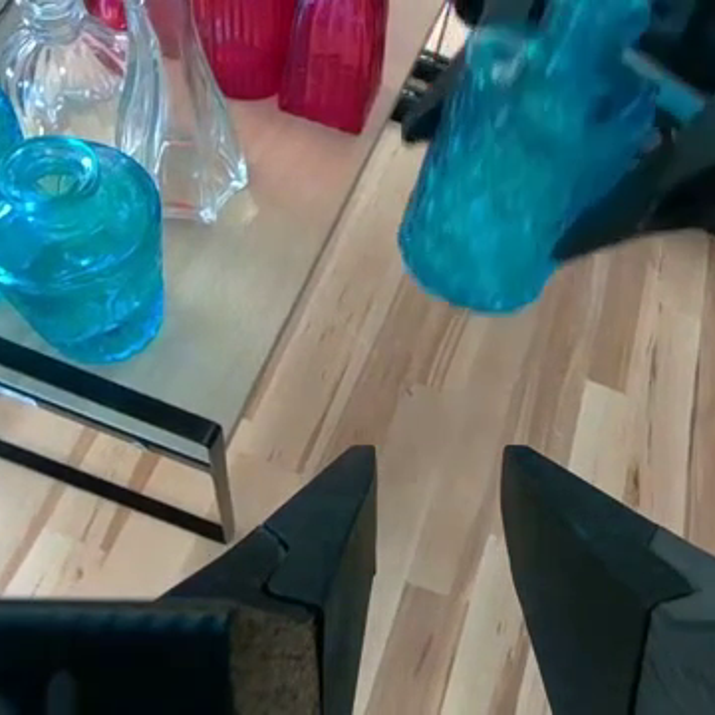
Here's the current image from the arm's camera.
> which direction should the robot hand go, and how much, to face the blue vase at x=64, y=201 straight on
Left 12.5 centimeters and up 3.2 centimeters
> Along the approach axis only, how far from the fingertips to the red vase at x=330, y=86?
29.6 centimeters
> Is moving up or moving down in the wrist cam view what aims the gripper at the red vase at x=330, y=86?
Up
